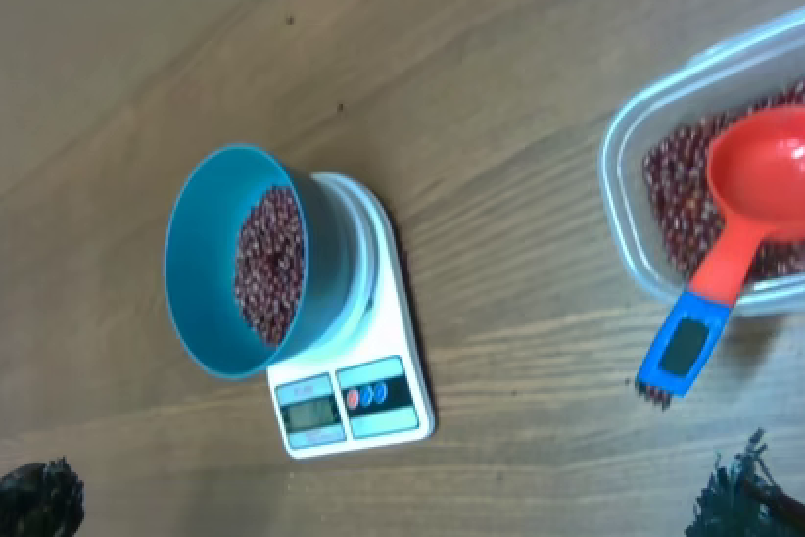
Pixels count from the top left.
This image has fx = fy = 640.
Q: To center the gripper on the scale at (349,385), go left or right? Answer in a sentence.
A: With respect to the fingers, the scale is located on the left.
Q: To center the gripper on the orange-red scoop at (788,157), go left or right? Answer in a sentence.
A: With respect to the fingers, the orange-red scoop at (788,157) is located on the right.
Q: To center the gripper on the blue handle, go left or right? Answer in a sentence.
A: With respect to the fingers, the blue handle is located on the right.
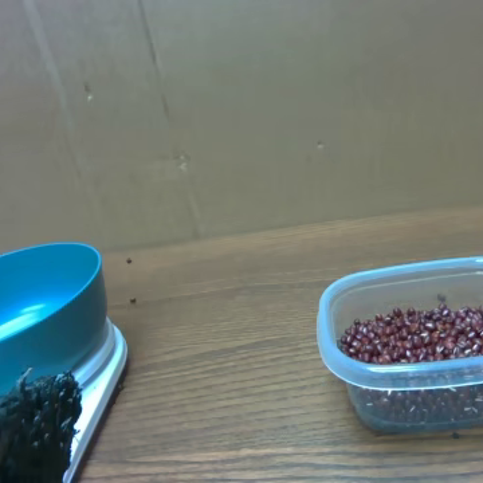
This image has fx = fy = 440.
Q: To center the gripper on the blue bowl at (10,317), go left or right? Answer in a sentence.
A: With respect to the fingers, the blue bowl is located on the left.
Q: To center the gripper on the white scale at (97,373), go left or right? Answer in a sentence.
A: With respect to the fingers, the white scale is located on the left.
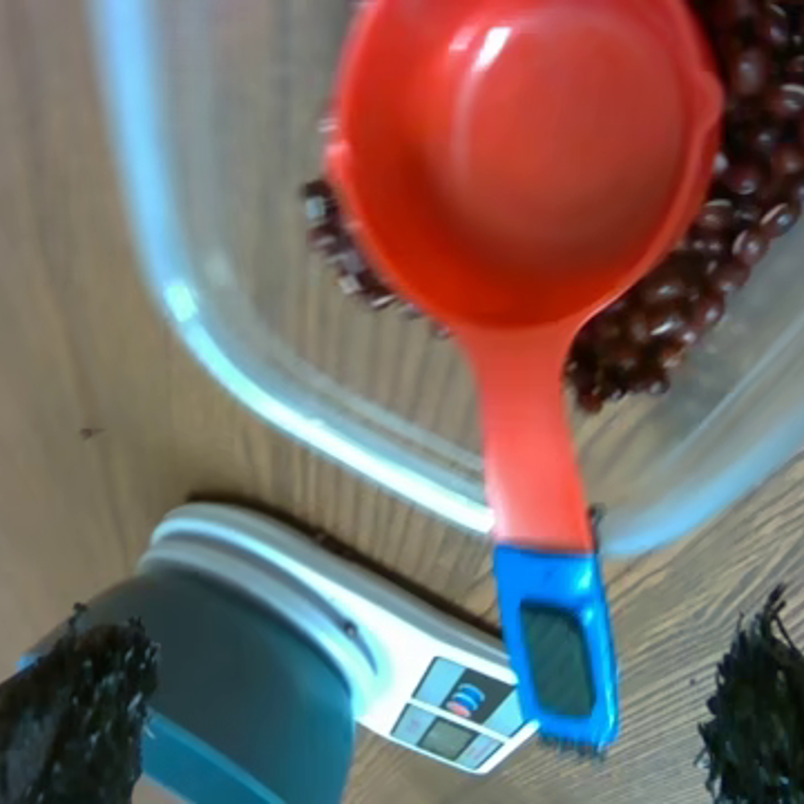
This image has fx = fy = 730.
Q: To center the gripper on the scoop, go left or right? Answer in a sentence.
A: With respect to the fingers, the scoop is located on the right.
